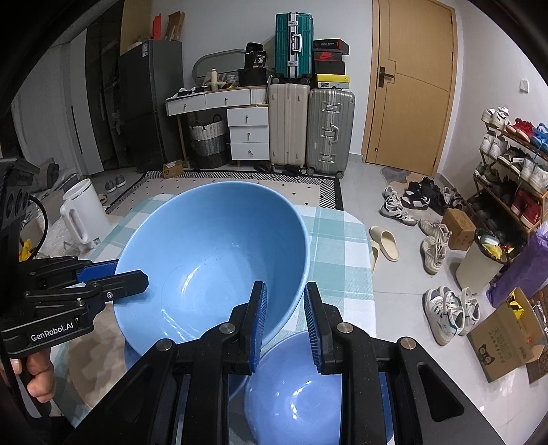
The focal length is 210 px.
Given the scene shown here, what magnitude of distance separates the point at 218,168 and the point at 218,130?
1.224 ft

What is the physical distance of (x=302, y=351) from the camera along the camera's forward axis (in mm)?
217

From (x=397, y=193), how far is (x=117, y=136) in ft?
10.031

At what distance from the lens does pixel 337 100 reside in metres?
1.257

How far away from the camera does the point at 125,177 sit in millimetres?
1886

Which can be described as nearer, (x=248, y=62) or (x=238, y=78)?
(x=248, y=62)

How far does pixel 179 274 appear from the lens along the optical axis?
193 millimetres

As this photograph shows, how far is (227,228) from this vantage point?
8.18 inches

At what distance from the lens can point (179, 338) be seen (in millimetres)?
146

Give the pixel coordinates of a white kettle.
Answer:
(85, 212)

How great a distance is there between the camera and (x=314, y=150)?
1566 mm

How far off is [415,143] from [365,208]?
121.5cm

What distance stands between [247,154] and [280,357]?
1.755 meters

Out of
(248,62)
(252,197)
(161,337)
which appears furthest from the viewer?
(248,62)

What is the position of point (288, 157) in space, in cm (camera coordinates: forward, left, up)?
(166.1, -4.2, 66.3)

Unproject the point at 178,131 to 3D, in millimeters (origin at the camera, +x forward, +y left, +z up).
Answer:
(1814, 1112, 1111)

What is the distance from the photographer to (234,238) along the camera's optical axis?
0.210 meters

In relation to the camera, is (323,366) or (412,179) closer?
(323,366)
